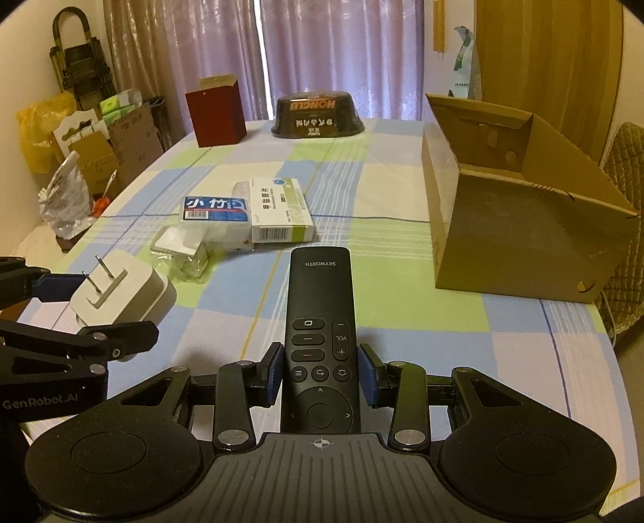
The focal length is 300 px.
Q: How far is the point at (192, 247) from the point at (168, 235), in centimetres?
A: ~4.2 cm
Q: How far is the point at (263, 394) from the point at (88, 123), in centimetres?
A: ~176.0 cm
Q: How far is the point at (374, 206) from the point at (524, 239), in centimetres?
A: ~22.0 cm
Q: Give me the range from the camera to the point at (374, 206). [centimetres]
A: ~40.2 cm
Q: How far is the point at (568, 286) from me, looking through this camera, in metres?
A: ~0.239 m
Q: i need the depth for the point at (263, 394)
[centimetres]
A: ~9.5 cm
